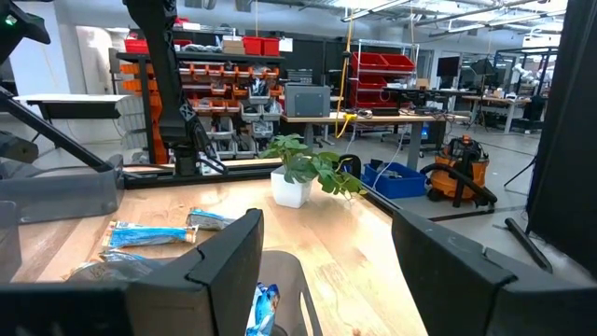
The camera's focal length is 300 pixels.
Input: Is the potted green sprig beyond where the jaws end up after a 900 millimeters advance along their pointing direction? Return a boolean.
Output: false
